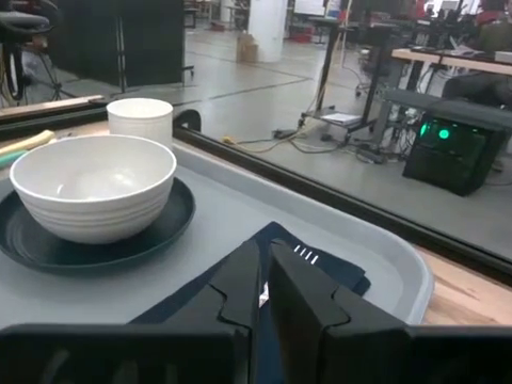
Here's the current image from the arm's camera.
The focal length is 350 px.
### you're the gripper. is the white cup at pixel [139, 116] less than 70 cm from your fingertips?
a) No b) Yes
b

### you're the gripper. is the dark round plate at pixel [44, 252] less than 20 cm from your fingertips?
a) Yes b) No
b

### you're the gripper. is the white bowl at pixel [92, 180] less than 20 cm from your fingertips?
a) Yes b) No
b

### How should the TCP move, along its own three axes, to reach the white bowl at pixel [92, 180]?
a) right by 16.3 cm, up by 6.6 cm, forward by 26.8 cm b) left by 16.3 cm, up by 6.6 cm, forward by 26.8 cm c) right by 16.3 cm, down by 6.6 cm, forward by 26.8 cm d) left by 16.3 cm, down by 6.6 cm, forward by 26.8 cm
d

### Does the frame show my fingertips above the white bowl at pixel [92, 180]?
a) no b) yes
a

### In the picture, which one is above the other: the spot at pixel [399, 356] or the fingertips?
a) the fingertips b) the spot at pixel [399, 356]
a

